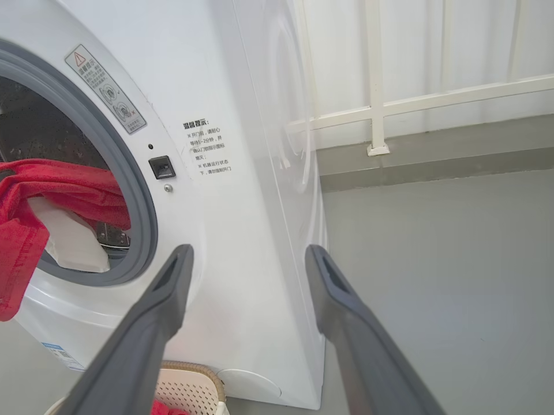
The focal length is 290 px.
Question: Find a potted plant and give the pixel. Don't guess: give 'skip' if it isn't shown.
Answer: skip

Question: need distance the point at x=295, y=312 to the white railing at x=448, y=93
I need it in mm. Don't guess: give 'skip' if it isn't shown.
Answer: 869

